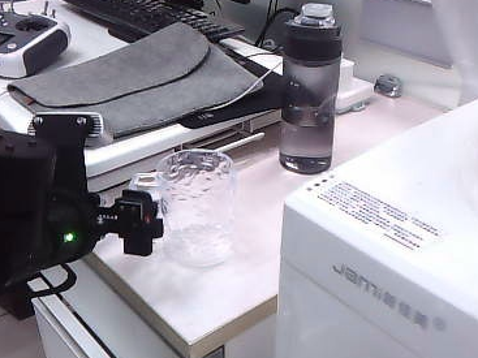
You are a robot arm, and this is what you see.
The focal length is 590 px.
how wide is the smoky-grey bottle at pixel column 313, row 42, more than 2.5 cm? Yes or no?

yes

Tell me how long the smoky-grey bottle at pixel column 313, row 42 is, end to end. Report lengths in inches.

8.1 in

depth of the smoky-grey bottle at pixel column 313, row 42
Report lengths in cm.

68.3 cm

